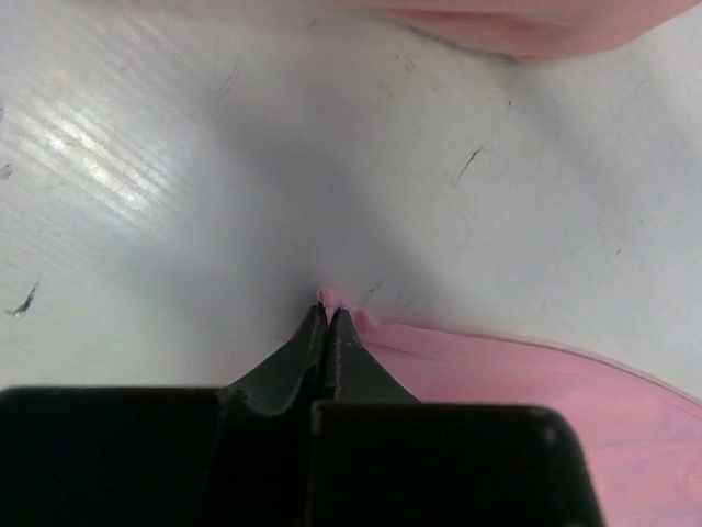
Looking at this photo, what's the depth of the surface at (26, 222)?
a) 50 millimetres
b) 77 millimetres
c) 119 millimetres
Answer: c) 119 millimetres
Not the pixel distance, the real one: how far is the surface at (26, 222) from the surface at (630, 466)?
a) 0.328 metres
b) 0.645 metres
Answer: a) 0.328 metres
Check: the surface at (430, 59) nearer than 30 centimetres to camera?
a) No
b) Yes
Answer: b) Yes
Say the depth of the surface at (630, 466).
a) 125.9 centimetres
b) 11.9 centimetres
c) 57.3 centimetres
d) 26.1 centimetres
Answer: d) 26.1 centimetres
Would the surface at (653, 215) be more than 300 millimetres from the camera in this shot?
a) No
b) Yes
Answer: a) No
